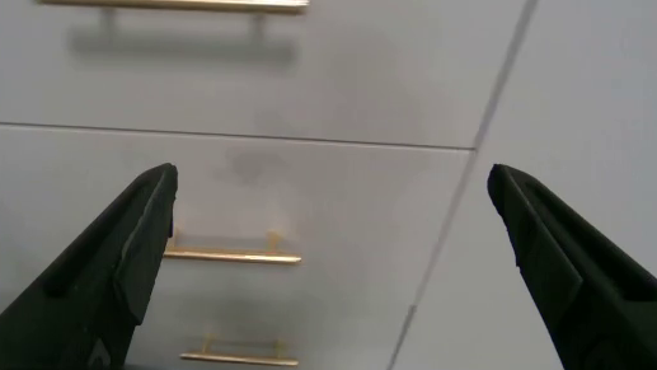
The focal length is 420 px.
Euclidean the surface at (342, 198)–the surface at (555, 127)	0.151 m
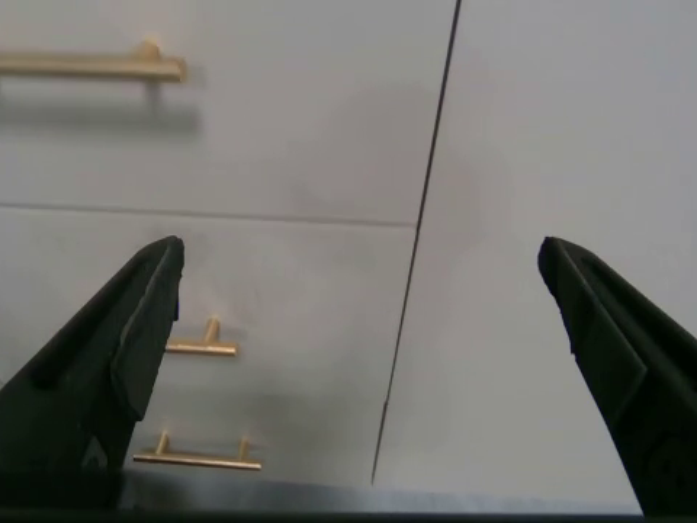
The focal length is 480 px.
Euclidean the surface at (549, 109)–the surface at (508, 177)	0.041 m
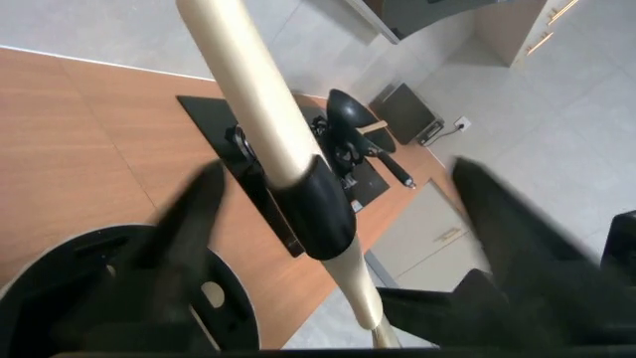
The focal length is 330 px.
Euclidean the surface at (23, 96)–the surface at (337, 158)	0.649 m
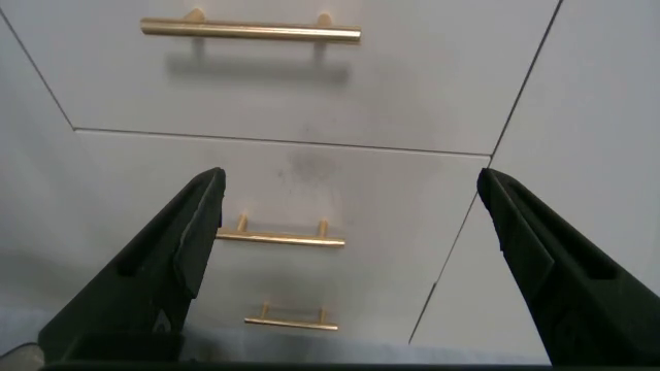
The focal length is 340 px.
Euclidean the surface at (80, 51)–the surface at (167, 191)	0.141 m
